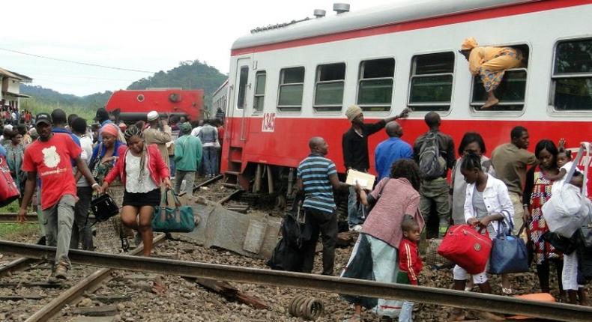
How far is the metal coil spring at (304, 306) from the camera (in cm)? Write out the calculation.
Endpoints: (288, 307), (324, 307)
True size ≈ 33.3 cm
Size in the image = 324 - 288 = 36 px
Focal length ≈ 830 px
Distance = focal length × true size / size in the image = 830 × 33.3 / 36 = 767.7 cm
